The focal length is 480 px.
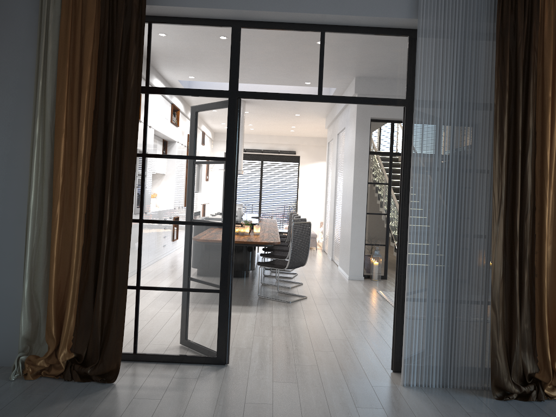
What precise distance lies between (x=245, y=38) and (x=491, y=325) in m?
2.79

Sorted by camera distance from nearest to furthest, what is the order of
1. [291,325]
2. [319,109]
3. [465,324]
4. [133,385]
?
[133,385] → [465,324] → [291,325] → [319,109]

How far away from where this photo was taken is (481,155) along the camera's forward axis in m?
3.53

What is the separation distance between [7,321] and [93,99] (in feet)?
5.74

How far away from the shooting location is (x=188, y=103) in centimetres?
377

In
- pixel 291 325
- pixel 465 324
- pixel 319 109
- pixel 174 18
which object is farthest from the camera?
pixel 319 109

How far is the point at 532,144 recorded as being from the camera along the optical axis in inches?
137

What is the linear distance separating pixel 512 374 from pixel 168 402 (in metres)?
2.37

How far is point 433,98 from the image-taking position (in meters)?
3.55

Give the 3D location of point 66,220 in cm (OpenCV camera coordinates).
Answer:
(-152, 18, 346)

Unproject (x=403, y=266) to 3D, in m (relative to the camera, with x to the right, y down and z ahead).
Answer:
(0.99, 0.55, 3.78)

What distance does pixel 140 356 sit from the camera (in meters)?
3.76

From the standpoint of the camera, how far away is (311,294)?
667 centimetres

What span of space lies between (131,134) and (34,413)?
72.7 inches

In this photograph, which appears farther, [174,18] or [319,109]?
[319,109]

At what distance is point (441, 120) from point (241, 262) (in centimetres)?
466

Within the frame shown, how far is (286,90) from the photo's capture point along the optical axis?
12.4 ft

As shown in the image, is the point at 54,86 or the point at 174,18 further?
the point at 174,18

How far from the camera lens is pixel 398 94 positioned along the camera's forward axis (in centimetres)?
379

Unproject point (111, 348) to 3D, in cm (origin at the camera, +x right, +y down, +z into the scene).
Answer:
(-115, 105, 331)

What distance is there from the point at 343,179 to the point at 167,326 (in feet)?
19.1

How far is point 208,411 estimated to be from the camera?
296 cm
